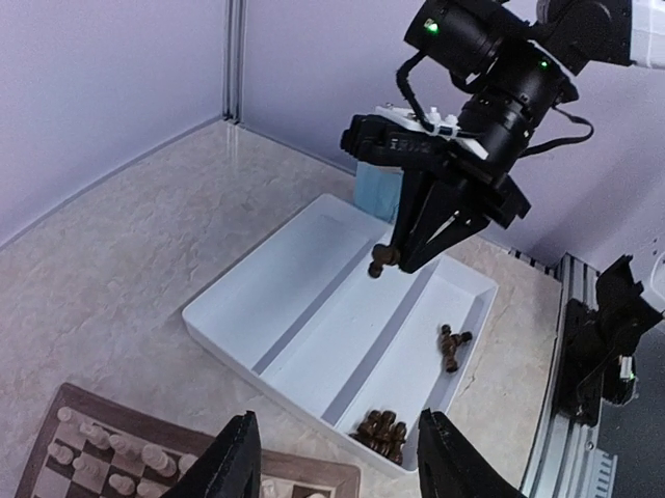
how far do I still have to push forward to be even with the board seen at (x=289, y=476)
around 8.8 cm
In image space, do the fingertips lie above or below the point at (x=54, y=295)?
below
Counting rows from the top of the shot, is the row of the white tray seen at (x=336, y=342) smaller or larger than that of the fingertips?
smaller
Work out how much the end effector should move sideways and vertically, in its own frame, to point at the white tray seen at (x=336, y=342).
right 0.2 cm; down 16.9 cm
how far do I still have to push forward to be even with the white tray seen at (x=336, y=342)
around 23.6 cm
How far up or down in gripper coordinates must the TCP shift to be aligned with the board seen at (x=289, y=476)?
down 19.1 cm
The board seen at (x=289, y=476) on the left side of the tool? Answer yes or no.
yes
